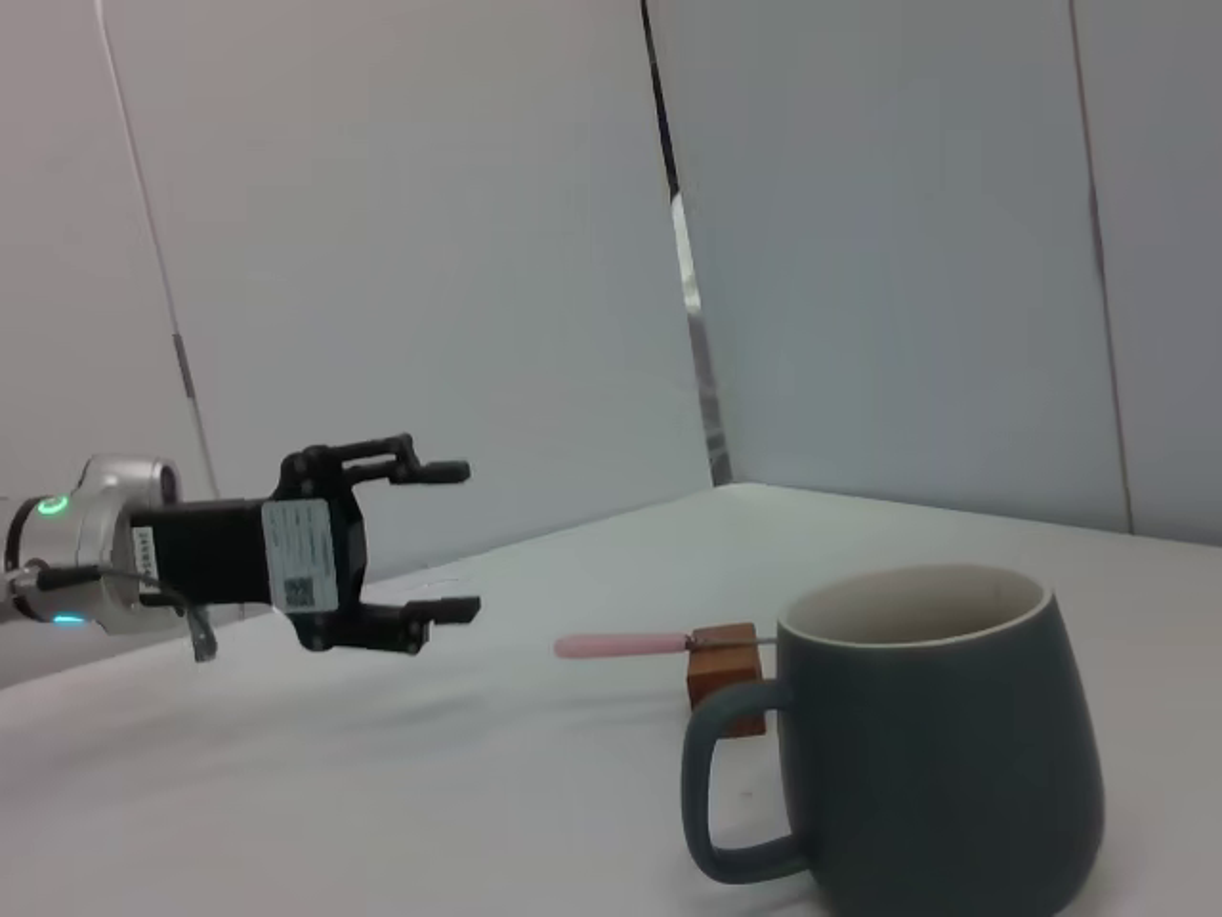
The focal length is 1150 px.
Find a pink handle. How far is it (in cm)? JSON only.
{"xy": [592, 648], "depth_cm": 54.1}
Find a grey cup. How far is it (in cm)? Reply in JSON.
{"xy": [940, 759], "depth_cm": 31.2}
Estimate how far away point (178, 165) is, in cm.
80.6
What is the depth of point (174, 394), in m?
0.821
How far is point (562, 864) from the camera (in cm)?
40.8
